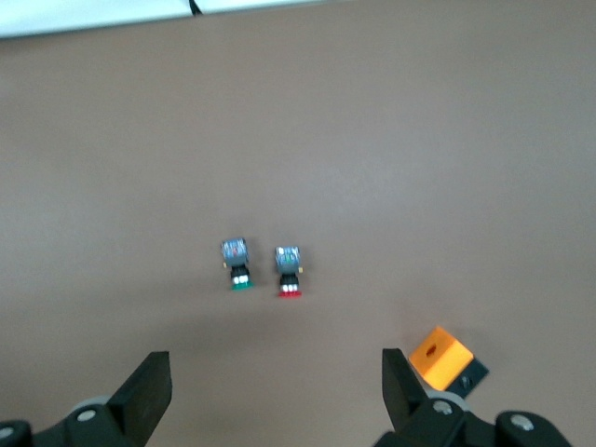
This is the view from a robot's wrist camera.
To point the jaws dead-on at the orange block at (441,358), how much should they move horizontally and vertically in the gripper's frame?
right: 21.2 cm / down: 16.4 cm
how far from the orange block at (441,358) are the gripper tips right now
41.5 cm
